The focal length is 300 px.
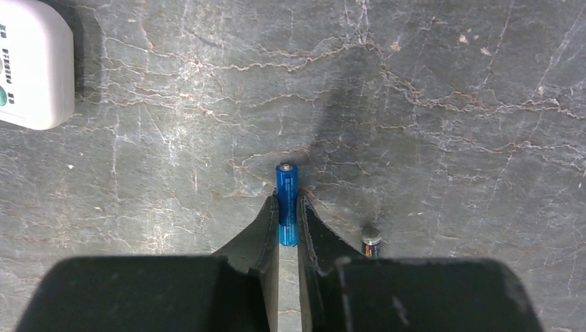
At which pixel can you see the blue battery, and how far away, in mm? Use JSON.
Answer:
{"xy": [287, 200], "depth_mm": 141}

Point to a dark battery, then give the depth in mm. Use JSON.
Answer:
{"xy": [371, 241], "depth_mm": 149}

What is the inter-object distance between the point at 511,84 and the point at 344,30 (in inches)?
2.89

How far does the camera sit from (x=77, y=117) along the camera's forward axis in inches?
5.54

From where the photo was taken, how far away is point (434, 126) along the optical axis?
133 millimetres

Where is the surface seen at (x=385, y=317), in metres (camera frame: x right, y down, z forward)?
(0.009, 0.015, 0.030)

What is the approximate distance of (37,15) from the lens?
104 mm

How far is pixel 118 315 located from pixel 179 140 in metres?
0.121

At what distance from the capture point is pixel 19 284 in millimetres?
194

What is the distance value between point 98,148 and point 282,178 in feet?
0.306

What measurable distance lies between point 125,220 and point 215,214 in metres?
0.053

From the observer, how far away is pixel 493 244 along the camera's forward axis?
0.158m

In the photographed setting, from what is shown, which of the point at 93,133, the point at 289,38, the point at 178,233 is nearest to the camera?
the point at 289,38

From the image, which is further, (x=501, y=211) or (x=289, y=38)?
(x=501, y=211)

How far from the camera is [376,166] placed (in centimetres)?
14.2

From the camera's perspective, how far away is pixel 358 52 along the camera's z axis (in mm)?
121

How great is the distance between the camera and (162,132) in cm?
14.1

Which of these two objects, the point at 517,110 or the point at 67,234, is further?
the point at 67,234

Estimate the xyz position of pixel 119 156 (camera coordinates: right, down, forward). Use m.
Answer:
(-0.086, -0.005, 0.148)
